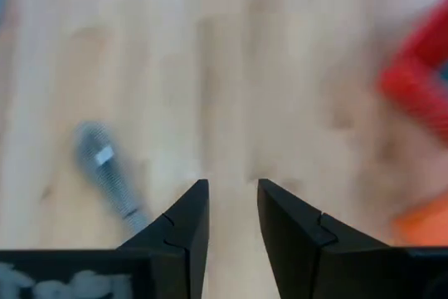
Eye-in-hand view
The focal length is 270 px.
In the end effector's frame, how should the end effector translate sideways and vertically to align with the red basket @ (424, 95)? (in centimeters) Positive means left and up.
-14.3, 2.3
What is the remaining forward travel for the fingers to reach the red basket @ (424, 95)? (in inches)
4.0
